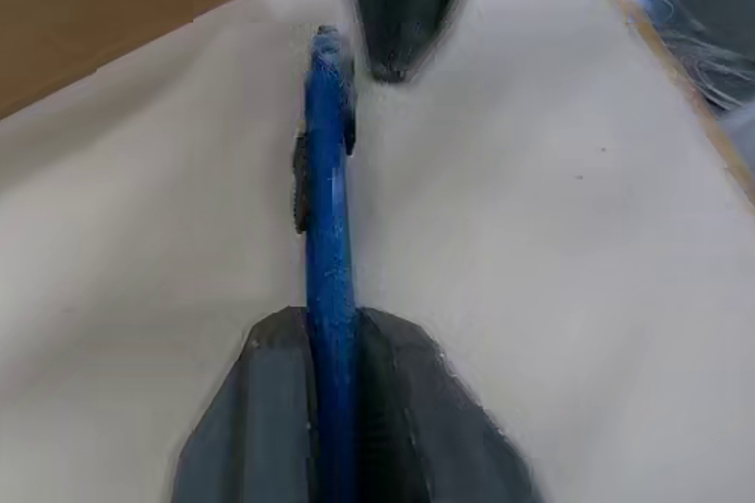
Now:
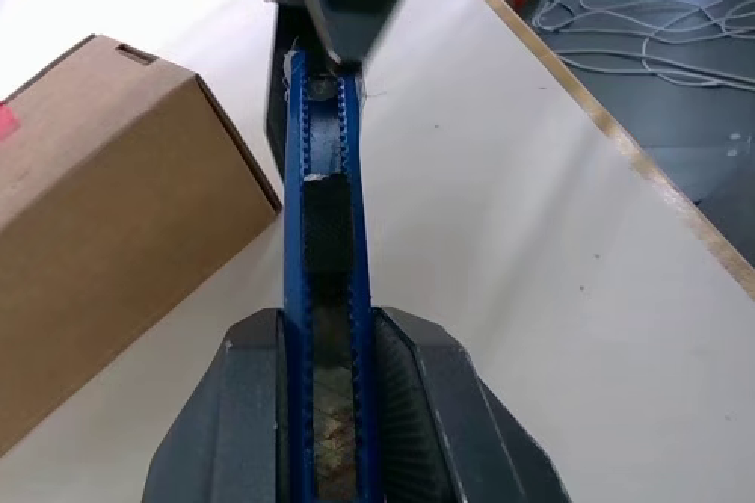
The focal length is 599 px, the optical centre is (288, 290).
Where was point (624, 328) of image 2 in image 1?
[598, 233]
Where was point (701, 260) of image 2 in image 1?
[689, 182]
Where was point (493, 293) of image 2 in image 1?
[457, 167]
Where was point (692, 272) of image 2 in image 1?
[678, 192]
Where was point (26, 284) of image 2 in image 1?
out of view
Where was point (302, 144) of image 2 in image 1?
moved
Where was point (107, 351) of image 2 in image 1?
out of view
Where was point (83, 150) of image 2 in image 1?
out of view
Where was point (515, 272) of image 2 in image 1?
[486, 151]
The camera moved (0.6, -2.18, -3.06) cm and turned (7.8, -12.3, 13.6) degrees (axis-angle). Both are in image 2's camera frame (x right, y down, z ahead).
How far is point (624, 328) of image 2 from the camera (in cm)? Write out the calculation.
In image 1: (598, 233)
Lens distortion: small
Corrected for the turn = (598, 233) rotated by (-7.8, 12.3, -13.6) degrees = (761, 214)
Shift in x = 761 − 624 = 137 px
Pixels from centre = 761 − 288 = 473 px
Depth = (focal length × move right − pixels from centre × move ahead) ÷ shift = (599 × 0.6 − 473 × (-3.06)) ÷ 137 = (359.4 − (-1447.38)) ÷ 137 = 1806.78 ÷ 137 = 13.2 cm
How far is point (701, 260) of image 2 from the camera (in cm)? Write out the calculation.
In image 1: (689, 182)
Lens distortion: small
Corrected for the turn = (689, 182) rotated by (-7.8, 12.3, -13.6) degrees = (857, 130)
Shift in x = 857 − 701 = 156 px
Pixels from centre = 857 − 288 = 569 px
Depth = (focal length × move right − pixels from centre × move ahead) ÷ shift = (599 × 0.6 − 569 × (-3.06)) ÷ 156 = (359.4 − (-1741.14)) ÷ 156 = 2100.54 ÷ 156 = 13.5 cm
